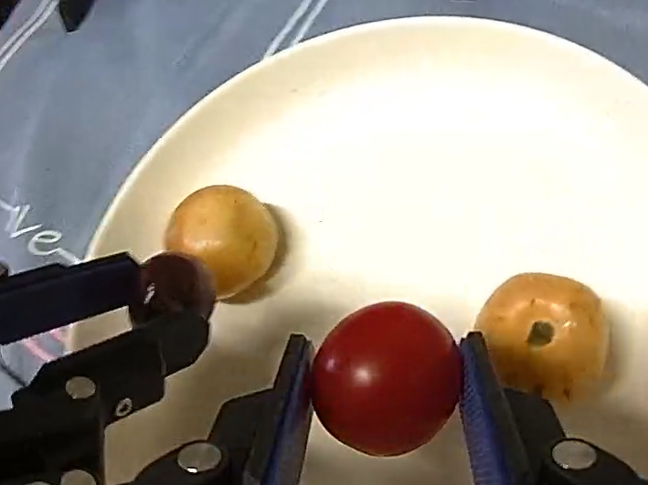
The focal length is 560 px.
Query: Hey, how wide's the red tomato at column 387, row 368, in centimetres? Leave out the unit.
Result: 3
Query: closest to cam between the plate at column 433, row 158 and the red tomato at column 387, row 368?
Result: red tomato
